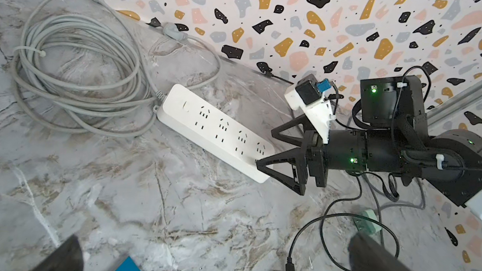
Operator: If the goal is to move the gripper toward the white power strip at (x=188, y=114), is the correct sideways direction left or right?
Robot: Left
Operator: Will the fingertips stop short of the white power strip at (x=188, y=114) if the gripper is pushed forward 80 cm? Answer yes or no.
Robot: No
